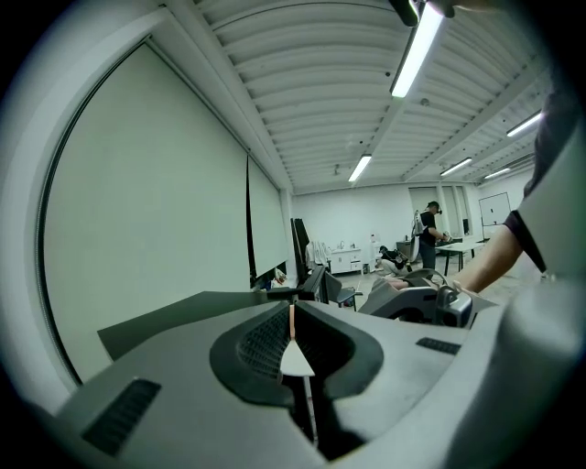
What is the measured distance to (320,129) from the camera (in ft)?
6.261

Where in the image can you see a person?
(428, 233)

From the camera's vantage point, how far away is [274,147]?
224.8 centimetres

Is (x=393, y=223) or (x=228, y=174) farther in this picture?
(x=393, y=223)

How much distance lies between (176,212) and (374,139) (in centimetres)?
310.4

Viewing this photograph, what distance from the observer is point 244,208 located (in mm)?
1678

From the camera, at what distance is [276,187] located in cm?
338.0

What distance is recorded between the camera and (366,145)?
2.334 meters

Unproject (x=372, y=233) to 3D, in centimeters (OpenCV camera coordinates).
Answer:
(257.9, -3.6, 408.9)

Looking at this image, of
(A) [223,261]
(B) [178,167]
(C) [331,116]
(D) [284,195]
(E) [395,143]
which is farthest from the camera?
(D) [284,195]

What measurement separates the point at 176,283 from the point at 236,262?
2.463 ft

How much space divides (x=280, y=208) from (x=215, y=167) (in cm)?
239.6

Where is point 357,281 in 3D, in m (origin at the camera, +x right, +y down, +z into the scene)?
(1.699, 1.231, 3.289)

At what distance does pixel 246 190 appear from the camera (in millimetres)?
1823

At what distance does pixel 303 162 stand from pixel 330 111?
1434mm

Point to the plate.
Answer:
[296,358]

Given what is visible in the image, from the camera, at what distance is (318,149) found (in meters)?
2.479

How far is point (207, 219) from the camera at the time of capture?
1.010 metres

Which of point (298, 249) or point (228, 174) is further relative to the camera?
point (298, 249)
